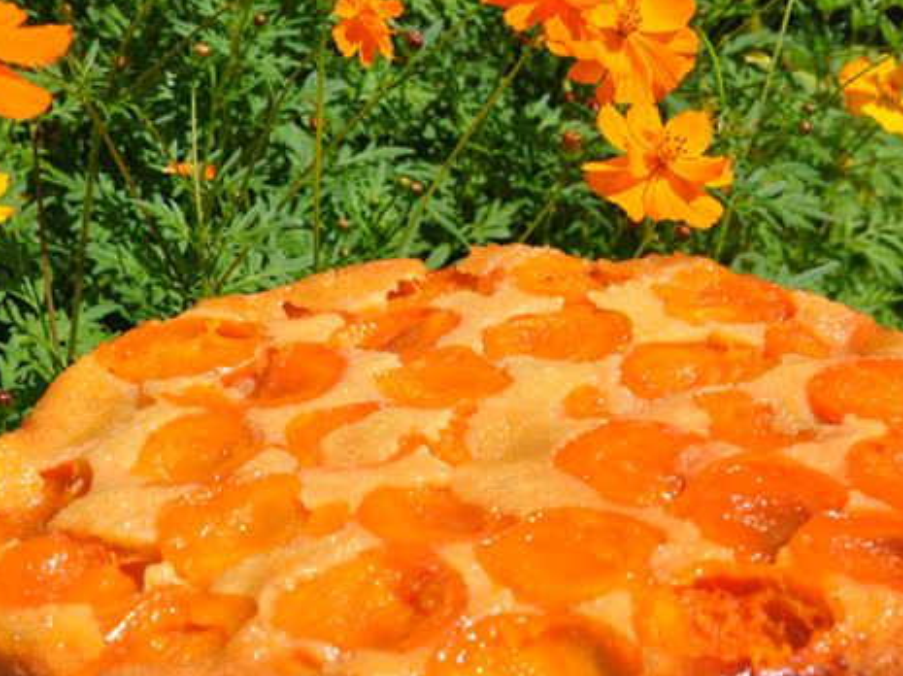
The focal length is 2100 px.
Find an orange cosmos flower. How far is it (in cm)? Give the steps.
Pixel: (661, 168)
Opposite edges: (601, 131), (721, 202)
Span in the image = √((721 - 601)² + (202 - 131)²) = 139 px
Physical span ≈ 4.3 cm
Depth = focal length × physical span / span in the image = 2100 × 4.3 / 139 = 65.0 cm
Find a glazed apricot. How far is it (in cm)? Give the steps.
Pixel: (533, 671)
Opposite edges: (430, 673), (637, 667)
Span in the image = √((637 - 430)² + (673 - 667)²) = 207 px
Physical span ≈ 5.1 cm
Depth = focal length × physical span / span in the image = 2100 × 5.1 / 207 = 51.7 cm
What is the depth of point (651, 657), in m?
0.510
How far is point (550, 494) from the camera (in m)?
0.553
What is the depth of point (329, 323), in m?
0.629
